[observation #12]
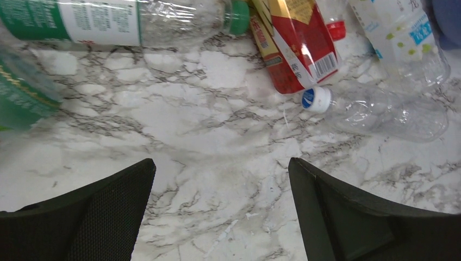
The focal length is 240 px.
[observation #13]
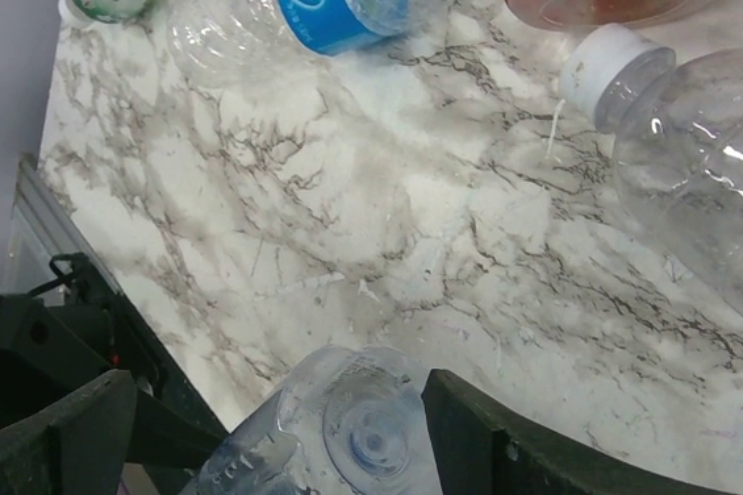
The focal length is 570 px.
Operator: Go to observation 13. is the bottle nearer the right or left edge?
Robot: Right.
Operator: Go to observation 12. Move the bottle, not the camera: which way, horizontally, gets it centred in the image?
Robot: Left.
